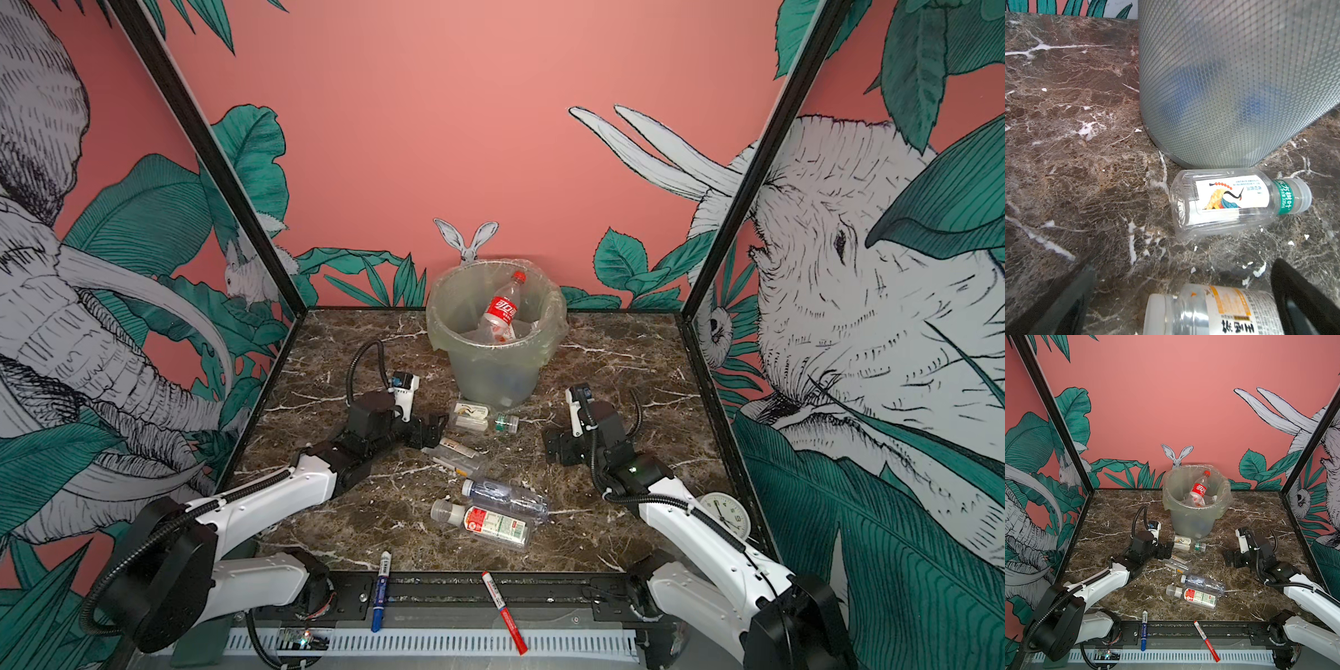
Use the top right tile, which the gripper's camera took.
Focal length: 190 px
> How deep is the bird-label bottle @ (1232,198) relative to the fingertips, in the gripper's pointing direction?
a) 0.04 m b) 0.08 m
b
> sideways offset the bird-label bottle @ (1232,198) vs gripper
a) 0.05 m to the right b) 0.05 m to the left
a
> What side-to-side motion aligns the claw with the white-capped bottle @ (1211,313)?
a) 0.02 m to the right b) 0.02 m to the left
a
